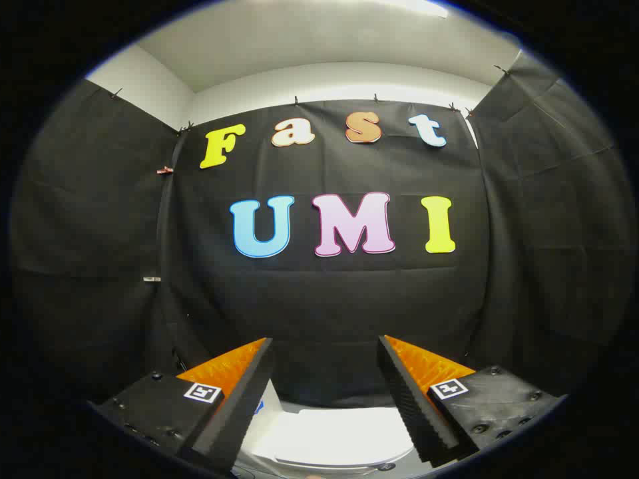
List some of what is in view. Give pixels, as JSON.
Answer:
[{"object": "ceiling", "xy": [307, 34]}, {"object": "toilet", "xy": [328, 435]}]

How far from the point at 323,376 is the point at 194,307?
77.9 centimetres

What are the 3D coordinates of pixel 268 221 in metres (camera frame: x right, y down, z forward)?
(-0.235, -0.094, 0.970)

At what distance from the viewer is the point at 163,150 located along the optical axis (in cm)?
98.1

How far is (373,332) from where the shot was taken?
865 mm

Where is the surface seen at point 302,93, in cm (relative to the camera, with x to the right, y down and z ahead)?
(-13.0, -116.3, 114.0)

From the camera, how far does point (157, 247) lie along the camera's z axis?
3.050 ft

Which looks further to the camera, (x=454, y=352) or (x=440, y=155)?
(x=440, y=155)

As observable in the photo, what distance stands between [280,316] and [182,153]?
1.29 metres

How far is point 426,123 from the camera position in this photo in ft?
3.35

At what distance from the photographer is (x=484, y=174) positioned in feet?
3.03

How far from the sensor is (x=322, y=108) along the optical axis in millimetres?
1071

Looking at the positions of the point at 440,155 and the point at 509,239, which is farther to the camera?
the point at 440,155

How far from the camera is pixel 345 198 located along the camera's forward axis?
962mm

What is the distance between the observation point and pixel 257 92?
1.18 meters

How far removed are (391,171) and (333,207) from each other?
0.37 meters

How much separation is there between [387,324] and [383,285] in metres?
0.22
